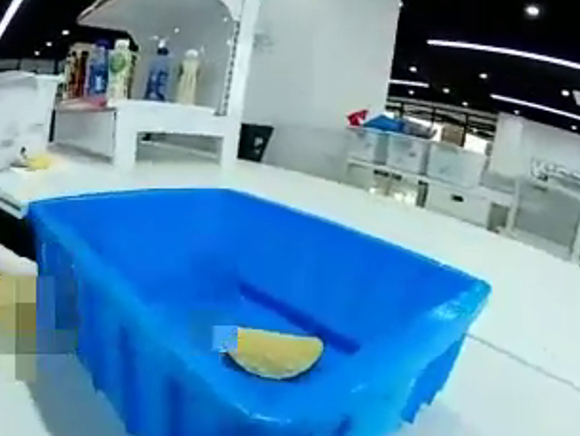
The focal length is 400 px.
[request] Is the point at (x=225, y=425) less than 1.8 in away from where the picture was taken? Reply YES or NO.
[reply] NO.
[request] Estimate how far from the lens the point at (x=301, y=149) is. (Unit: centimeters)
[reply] About 211.2 cm.
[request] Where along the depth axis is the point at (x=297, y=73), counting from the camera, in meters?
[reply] About 2.724 m.
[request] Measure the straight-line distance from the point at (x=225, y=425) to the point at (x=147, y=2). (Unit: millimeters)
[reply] About 1272 mm.
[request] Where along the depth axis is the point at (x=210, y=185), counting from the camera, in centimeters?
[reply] About 78.0 cm.
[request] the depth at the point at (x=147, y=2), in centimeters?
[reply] About 104.8 cm.
